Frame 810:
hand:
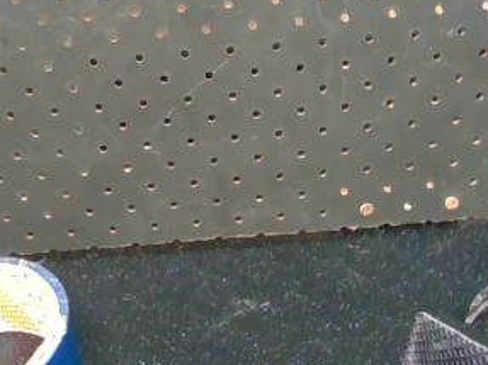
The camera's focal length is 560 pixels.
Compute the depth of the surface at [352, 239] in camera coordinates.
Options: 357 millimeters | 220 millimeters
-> 357 millimeters
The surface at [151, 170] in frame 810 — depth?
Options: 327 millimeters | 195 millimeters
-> 327 millimeters
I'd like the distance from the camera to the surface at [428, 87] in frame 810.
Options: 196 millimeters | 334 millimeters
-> 334 millimeters
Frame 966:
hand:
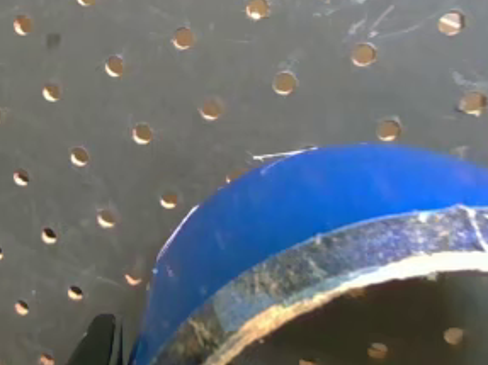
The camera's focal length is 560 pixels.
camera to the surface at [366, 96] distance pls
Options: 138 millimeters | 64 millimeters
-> 138 millimeters
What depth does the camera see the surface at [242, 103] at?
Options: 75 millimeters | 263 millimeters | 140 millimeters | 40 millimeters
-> 140 millimeters
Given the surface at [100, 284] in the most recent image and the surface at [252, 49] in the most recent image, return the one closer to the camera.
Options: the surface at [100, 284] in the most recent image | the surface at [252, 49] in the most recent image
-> the surface at [252, 49] in the most recent image
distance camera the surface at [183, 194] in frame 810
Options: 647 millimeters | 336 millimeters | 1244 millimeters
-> 336 millimeters
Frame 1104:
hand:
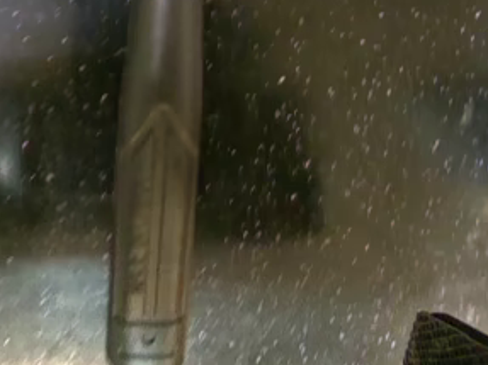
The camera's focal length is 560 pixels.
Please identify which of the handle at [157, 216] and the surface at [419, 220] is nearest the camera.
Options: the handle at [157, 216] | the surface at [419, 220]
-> the handle at [157, 216]
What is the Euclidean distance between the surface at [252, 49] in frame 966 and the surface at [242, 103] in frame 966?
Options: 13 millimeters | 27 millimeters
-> 13 millimeters
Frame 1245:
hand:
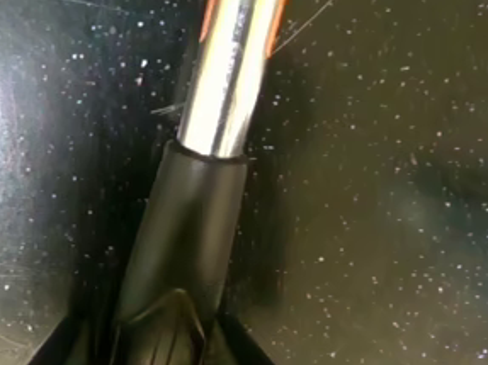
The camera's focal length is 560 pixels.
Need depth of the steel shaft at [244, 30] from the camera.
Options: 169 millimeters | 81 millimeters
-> 81 millimeters
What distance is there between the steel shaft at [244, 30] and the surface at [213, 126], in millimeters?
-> 15 millimeters
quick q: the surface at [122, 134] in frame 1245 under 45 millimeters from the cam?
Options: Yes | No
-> No
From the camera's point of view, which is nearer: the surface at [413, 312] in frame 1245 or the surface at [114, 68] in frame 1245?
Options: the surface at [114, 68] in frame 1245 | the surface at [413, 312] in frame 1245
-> the surface at [114, 68] in frame 1245
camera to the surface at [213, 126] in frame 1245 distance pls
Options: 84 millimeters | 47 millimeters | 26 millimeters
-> 84 millimeters
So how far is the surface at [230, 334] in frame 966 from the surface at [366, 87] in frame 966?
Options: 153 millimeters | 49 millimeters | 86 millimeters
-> 86 millimeters
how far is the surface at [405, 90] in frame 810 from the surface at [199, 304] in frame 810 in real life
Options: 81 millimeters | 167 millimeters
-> 167 millimeters
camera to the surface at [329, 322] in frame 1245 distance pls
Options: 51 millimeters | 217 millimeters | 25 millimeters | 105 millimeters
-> 105 millimeters
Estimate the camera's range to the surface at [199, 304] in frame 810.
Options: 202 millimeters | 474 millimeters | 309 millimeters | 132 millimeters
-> 309 millimeters
